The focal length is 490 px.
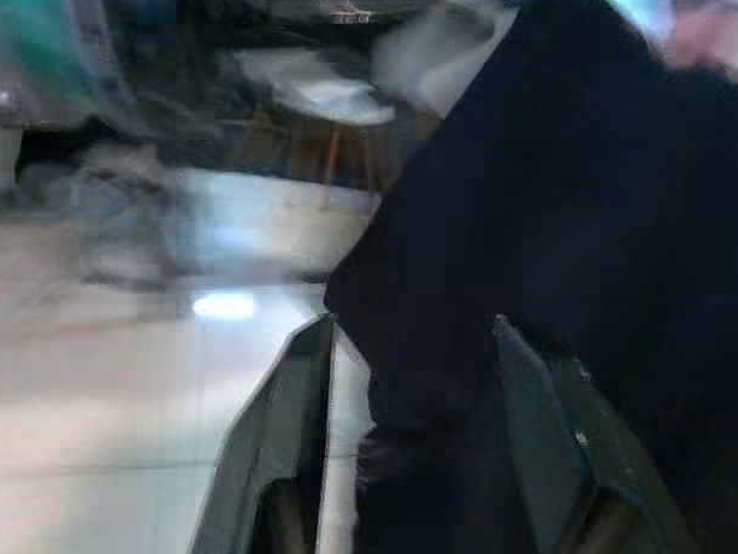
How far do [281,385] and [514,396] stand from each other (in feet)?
0.14

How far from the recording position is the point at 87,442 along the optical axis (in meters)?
0.85

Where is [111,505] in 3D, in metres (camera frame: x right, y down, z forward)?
(-0.434, 0.384, 0.812)

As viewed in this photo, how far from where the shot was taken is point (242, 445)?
71mm

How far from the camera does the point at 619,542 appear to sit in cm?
6.6

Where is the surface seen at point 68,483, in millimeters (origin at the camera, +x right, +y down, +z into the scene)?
(-513, 351, 819)

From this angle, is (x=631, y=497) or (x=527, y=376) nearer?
(x=631, y=497)

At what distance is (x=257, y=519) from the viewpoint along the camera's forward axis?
0.06m

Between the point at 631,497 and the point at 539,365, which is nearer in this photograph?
the point at 631,497

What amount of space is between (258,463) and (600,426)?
2.01 inches

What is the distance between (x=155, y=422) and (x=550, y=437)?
3.096 feet

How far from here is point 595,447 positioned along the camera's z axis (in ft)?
0.23

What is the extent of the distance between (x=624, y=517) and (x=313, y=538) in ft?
0.15

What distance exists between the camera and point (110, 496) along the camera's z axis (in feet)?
2.69

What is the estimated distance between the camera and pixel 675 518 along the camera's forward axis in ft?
0.21

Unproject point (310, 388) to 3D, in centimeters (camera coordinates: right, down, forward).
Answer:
(-1.0, 1.9, 8.1)

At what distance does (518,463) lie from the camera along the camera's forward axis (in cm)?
8.8

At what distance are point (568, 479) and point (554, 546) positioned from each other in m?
0.01

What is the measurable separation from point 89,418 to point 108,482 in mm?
122

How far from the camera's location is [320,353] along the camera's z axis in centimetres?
8.9
